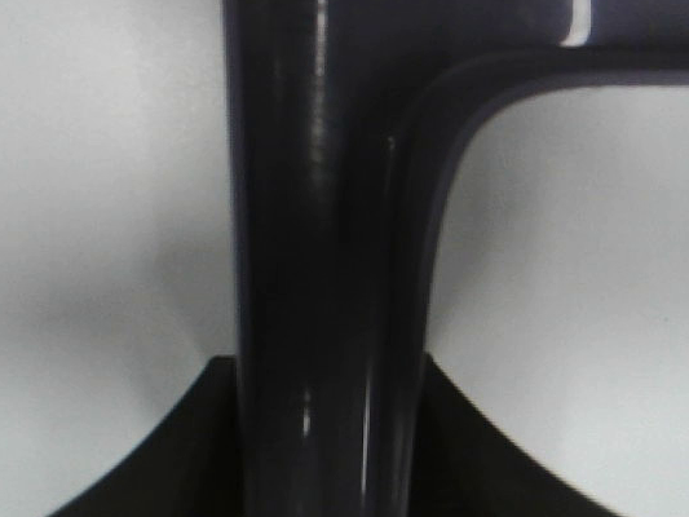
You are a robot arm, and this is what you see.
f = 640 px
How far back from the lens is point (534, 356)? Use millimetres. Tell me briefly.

The range from the camera to point (534, 356) is 147 millimetres.

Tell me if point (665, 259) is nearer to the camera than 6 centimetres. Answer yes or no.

no

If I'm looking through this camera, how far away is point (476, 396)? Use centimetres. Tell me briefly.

Seen from the camera, point (476, 396) lies at a depth of 15.0 centimetres.

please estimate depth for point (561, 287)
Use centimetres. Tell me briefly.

Point (561, 287) sits 14.1 centimetres from the camera.

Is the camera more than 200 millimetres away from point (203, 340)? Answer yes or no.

no

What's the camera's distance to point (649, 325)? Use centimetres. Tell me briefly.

Along the camera's viewing axis, point (649, 325) is 14.7 centimetres out.

